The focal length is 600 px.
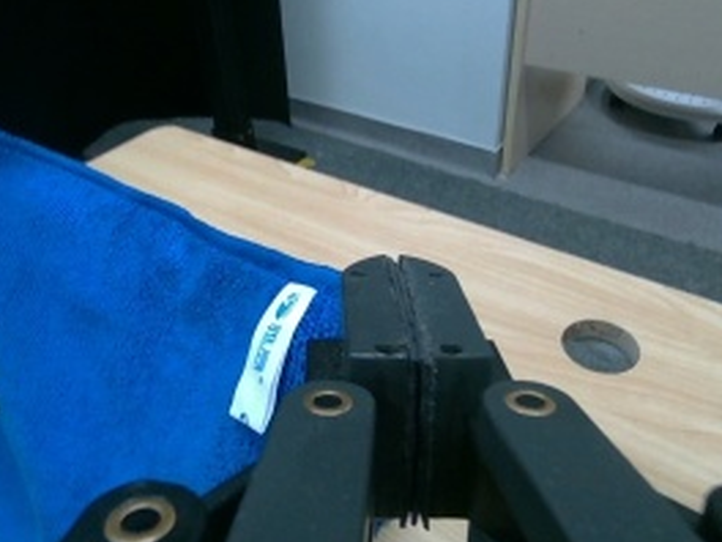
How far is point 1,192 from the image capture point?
0.752 feet

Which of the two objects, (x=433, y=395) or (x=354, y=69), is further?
(x=354, y=69)

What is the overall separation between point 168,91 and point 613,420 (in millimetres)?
1739

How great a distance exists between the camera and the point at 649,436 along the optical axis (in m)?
0.350

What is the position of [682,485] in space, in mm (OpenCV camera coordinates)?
(174, 116, 326)

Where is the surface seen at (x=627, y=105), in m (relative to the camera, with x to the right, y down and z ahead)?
(0.871, -0.542, 1.963)

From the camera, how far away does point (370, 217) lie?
0.536 m

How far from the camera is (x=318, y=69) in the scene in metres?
1.869

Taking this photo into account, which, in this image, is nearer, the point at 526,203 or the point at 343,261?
the point at 343,261

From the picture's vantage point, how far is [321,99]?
6.362ft

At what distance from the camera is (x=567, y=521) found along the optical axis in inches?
2.03

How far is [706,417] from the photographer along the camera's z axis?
1.177 ft

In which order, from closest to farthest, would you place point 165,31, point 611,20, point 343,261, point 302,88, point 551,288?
point 551,288, point 343,261, point 611,20, point 165,31, point 302,88

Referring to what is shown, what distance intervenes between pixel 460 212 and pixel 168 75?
3.192 feet

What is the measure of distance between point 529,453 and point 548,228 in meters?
1.486

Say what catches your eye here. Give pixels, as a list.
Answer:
- label (269, 354)
- cloth (102, 321)

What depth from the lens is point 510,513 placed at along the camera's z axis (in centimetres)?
6.5

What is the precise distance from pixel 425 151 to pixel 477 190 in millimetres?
239
